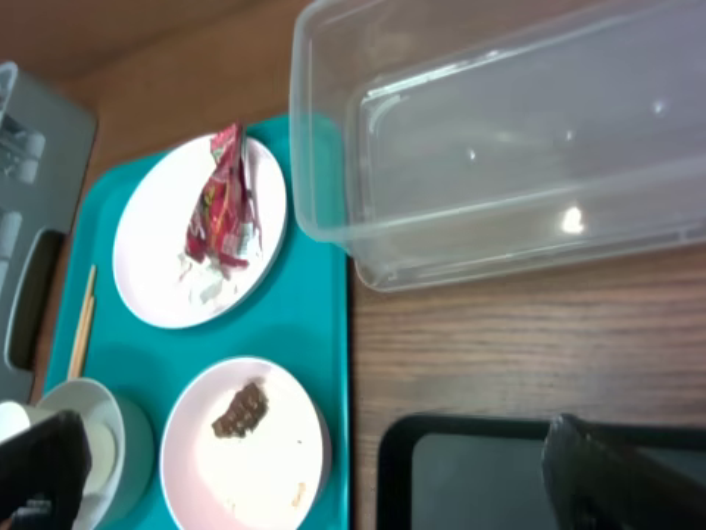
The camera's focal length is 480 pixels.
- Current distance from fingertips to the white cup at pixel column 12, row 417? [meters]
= 0.333
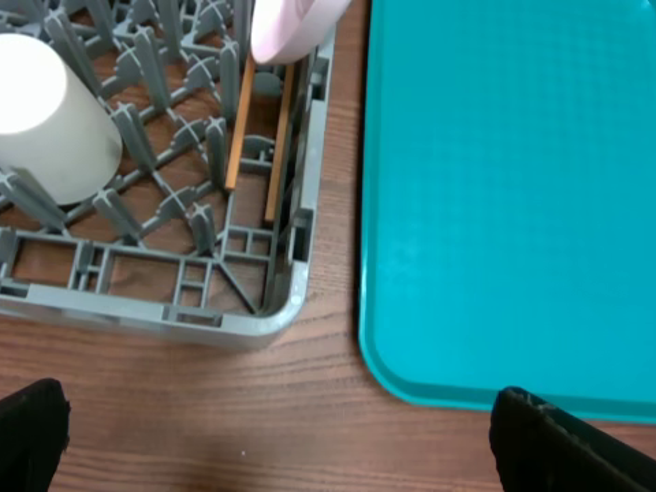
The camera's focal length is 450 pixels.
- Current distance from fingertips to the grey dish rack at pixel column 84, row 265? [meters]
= 0.247
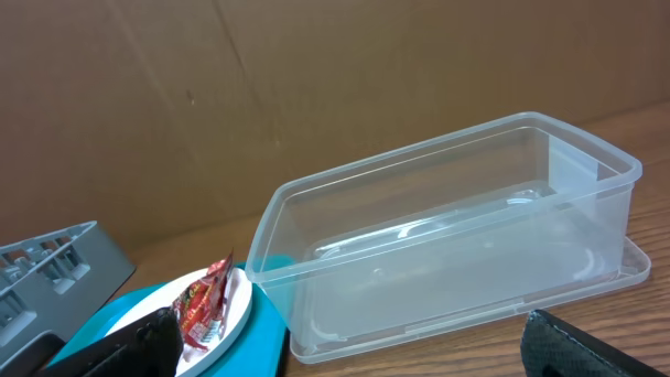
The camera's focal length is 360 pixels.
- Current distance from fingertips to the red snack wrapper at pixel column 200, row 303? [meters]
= 0.341
